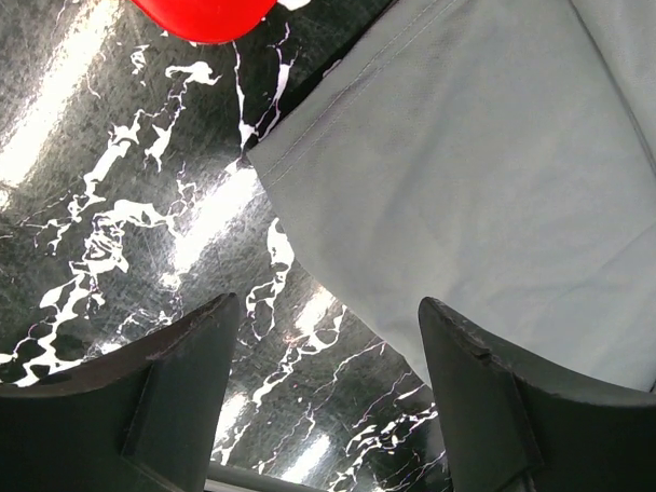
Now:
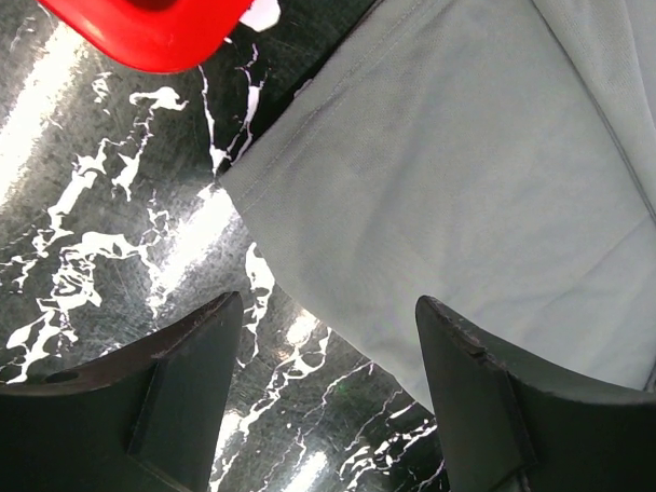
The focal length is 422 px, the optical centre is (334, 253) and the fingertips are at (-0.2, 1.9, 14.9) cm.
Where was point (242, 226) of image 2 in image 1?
[266, 201]
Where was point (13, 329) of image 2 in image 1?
[46, 289]
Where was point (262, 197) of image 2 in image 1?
[287, 174]
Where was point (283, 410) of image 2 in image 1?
[295, 384]
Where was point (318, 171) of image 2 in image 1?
[343, 150]
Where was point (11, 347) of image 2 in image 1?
[43, 307]
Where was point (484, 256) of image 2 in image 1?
[500, 244]
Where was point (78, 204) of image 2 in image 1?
[111, 172]
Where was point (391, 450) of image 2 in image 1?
[397, 430]
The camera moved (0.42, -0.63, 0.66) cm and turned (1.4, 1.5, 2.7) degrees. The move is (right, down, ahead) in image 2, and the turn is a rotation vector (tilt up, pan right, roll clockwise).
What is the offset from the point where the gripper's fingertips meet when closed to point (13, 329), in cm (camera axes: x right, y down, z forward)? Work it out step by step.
Match in image 1: (46, 289)
Lens distortion: small
Without the rotation = (46, 289) rotated by (-1.4, -1.5, -2.7) degrees = (31, 314)
Parallax in x = 31 - 13 = 18 px
Pixels from centre = 31 - 334 = -303 px
Depth = (focal length * move right - pixels from centre * move ahead) / parallax = (422 * 0.42 - (-303) * 0.66) / 18 = (177.24 - (-199.98)) / 18 = 377.22 / 18 = 21.0 cm
Right of the camera: about -16.2 cm
Down from the camera: about 3.8 cm
From the fingertips = (right, down, depth) - fingertips = (-16.2, 3.8, 21.0) - (-0.2, 1.9, 14.9) = (-16.0, 1.9, 6.1) cm
Between the fingers? no
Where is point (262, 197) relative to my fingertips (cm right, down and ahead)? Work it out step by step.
Match in image 1: (287, 174)
Lens distortion: small, but the parallax is too slight for a reliable depth
Depth by eye: about 22.3 cm
Right of the camera = (x - centre x) * depth / focal length = (262 - 334) * 22.3 / 422 = -3.8 cm
Down from the camera = (y - centre y) * depth / focal length = (197 - 253) * 22.3 / 422 = -3.0 cm
From the fingertips = (right, down, depth) - fingertips = (-3.8, -3.0, 22.3) - (-0.2, 1.9, 14.9) = (-3.6, -4.9, 7.4) cm
Between the fingers? no
